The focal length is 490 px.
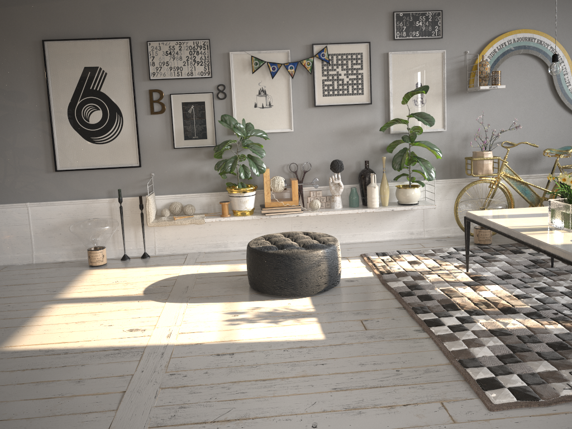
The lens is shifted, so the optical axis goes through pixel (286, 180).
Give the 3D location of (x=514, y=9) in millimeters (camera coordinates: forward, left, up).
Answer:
(4952, -2292, 1713)

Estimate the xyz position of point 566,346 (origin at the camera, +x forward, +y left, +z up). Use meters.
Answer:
(2.59, -1.47, -0.87)

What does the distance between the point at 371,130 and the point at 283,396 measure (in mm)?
3210

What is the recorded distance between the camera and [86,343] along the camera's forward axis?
116 inches

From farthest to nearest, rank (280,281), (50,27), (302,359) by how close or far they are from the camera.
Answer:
(50,27), (280,281), (302,359)

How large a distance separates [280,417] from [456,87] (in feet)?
12.8

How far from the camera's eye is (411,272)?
3.94 m

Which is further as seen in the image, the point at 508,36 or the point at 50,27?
the point at 508,36

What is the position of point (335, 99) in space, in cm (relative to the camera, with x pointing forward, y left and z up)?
(489, -49, 80)

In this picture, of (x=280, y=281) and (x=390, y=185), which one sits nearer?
(x=280, y=281)

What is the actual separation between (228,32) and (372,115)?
5.37 feet

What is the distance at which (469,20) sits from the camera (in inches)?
194

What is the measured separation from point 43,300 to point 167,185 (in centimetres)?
158

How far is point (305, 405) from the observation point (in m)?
2.20

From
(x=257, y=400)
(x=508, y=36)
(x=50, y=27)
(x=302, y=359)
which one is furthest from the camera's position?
(x=508, y=36)

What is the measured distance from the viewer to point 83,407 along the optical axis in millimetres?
2276

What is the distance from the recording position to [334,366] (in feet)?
8.33

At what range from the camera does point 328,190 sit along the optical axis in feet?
16.4

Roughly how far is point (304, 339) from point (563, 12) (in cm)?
432

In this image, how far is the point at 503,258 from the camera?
13.8ft

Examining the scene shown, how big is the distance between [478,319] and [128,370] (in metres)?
2.03

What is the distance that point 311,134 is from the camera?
494cm
